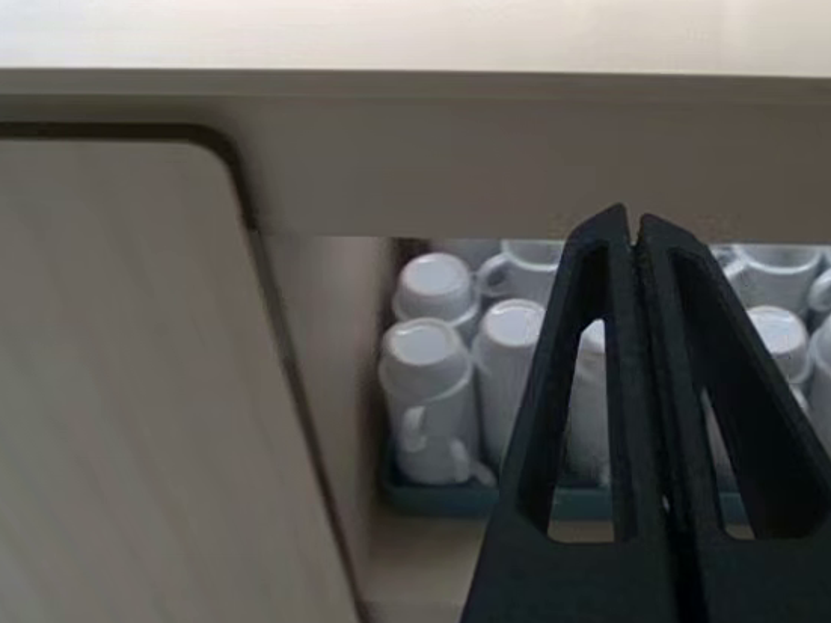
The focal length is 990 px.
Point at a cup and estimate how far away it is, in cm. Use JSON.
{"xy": [510, 325], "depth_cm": 78.8}
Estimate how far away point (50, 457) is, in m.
0.652
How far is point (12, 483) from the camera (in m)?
0.675
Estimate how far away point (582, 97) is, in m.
0.453
